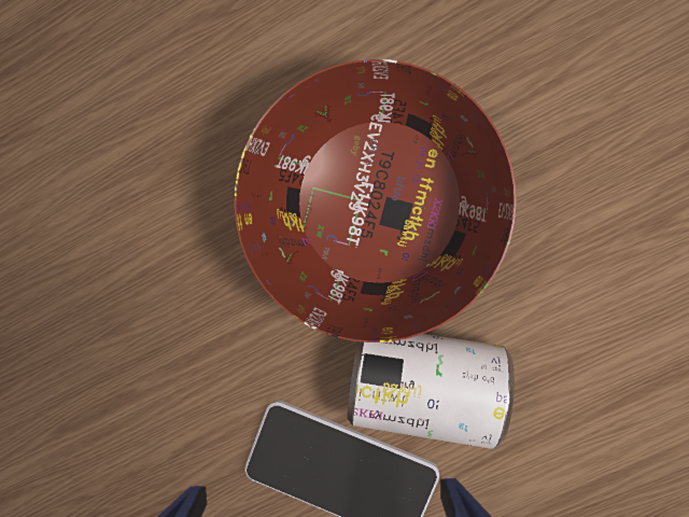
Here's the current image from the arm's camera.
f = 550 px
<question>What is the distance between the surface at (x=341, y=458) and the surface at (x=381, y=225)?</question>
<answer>193 millimetres.</answer>
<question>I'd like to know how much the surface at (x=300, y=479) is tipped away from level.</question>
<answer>0 degrees.</answer>
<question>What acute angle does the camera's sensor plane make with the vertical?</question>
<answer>81 degrees.</answer>
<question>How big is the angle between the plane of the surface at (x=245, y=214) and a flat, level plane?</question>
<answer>88 degrees.</answer>
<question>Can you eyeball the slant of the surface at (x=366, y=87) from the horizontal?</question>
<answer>77 degrees.</answer>
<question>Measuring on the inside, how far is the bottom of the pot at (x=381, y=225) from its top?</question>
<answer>96 millimetres.</answer>
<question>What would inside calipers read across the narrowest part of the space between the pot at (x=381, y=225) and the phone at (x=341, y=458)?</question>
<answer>106 millimetres.</answer>
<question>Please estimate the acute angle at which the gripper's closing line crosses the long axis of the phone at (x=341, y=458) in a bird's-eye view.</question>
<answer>23 degrees.</answer>
